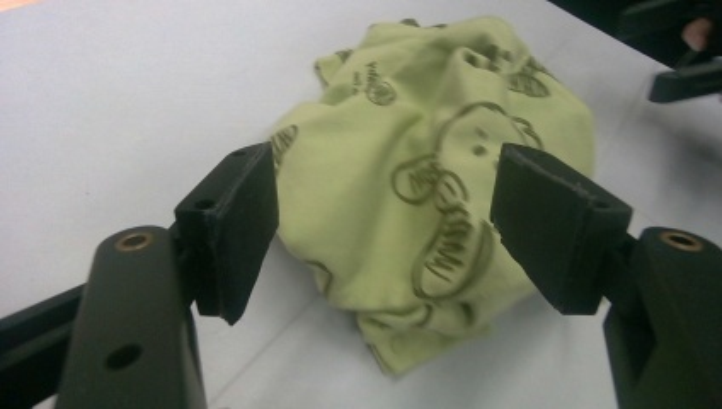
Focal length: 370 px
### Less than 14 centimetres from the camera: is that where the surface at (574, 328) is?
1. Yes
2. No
2

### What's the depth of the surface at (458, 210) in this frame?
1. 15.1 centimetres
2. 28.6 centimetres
1

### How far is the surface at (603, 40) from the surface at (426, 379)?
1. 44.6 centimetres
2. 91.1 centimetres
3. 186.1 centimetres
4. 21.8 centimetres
1

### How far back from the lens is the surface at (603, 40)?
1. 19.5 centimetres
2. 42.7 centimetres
2

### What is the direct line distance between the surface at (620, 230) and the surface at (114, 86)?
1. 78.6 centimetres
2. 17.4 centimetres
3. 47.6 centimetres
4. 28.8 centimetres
4

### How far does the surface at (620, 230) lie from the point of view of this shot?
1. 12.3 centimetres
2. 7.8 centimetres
2

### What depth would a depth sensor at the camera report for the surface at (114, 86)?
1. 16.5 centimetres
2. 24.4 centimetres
2

